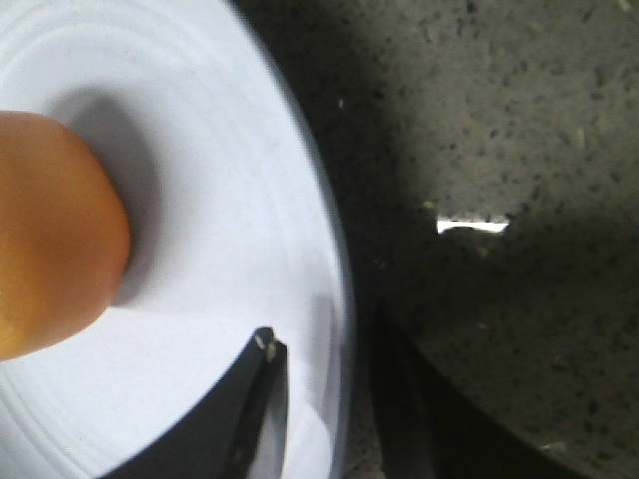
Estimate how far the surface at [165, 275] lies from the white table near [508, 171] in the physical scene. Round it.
This photo doesn't show any white table.
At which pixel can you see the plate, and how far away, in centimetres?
[231, 200], 14 cm
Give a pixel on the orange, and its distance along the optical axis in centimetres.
[50, 250], 13 cm
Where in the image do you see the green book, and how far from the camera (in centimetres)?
There isn't a green book in this view.
